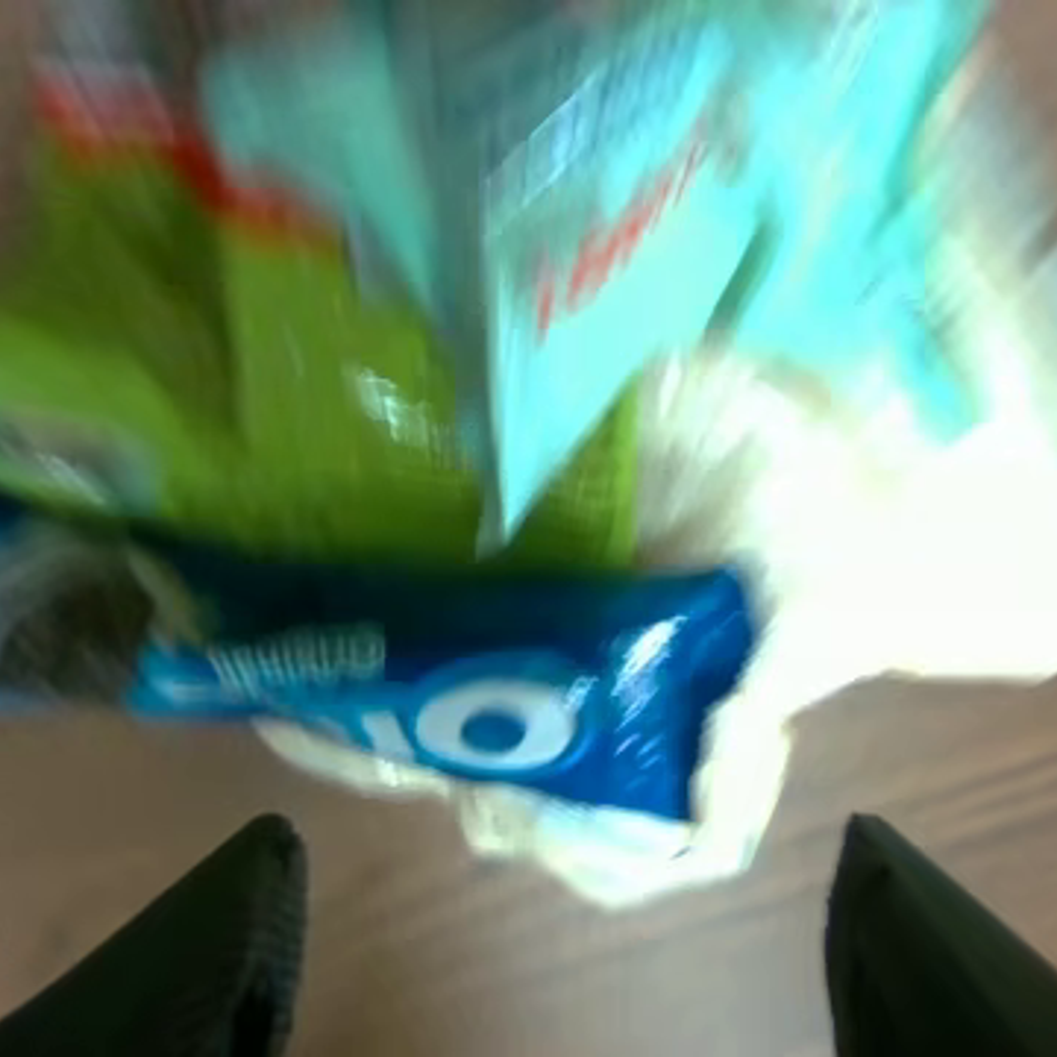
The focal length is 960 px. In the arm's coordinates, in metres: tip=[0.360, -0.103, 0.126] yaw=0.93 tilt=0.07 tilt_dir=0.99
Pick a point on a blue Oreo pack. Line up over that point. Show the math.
Blue Oreo pack: at (538, 685)
Where the gripper would land: (515, 502)
Error right in the image ≈ 0.003 m
Error up in the image ≈ -0.026 m
Image right, in the arm's axes = (cos(yaw), sin(yaw)) = (cos(0.93), sin(0.93)) = (0.598, 0.802)
Image up, in the arm's axes = (-sin(yaw), cos(yaw)) = (-0.802, 0.598)
Move = error right × image right + error up × image up = 0.003 × (0.598, 0.802) + (-0.026) × (-0.802, 0.598) = (0.023, -0.013) m
Goal = tip + move = (0.360, -0.103) + (0.023, -0.013) = (0.383, -0.116) m
Length of the move = √(0.023² + (-0.013)²) = 0.026 m
Lined up to begin with (within 0.02 m)? 0.026 ≥ 0.02, so no
